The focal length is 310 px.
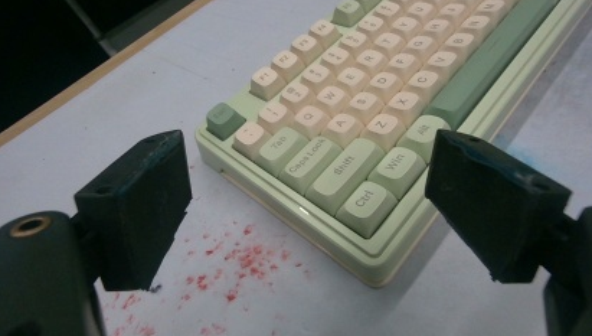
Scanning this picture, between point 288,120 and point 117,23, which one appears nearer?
point 288,120

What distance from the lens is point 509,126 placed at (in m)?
0.17

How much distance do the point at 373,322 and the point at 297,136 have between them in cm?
9.5

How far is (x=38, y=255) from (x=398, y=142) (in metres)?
0.14

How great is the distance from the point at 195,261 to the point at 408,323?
0.11 m

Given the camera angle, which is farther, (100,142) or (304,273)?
(100,142)

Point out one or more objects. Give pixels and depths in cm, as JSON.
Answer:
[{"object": "tabletop", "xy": [118, 113], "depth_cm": 30.2}, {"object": "keyboard", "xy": [391, 97], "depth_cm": 17.2}]

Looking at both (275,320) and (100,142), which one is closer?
(275,320)

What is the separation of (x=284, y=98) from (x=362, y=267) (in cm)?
10.4

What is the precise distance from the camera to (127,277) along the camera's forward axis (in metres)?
0.07

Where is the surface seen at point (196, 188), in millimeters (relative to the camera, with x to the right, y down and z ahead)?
(-67, 14, 208)

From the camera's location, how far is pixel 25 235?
61mm

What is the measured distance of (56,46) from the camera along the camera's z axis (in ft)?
4.41

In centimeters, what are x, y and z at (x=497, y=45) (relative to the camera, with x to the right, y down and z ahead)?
(11.0, -6.7, 17.1)

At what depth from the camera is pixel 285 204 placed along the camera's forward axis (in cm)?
15.2

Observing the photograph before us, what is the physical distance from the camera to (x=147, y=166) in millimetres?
79

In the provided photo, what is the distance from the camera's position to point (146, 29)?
4.915ft

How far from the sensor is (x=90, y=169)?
257mm
